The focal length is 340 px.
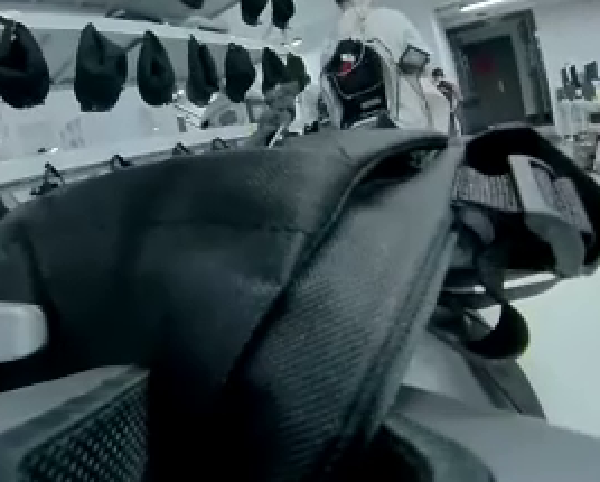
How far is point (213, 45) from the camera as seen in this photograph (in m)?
1.257

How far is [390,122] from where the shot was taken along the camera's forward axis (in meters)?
1.389

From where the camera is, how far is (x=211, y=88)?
1193mm

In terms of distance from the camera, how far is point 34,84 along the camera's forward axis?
63.6 centimetres

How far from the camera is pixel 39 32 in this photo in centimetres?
67.0

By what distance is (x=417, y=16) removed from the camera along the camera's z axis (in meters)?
4.469

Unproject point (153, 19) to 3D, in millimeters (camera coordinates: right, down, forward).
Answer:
(-645, -1026, 1256)

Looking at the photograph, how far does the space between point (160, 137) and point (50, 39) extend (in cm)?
49.1

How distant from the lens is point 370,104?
4.712ft

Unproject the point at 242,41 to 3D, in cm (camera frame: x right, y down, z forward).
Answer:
(-24.1, -93.9, 141.3)

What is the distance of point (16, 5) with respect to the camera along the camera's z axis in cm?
94.5

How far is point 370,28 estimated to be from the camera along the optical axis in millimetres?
1320

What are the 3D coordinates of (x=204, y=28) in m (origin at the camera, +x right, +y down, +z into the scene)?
(-0.466, -1.122, 1.517)
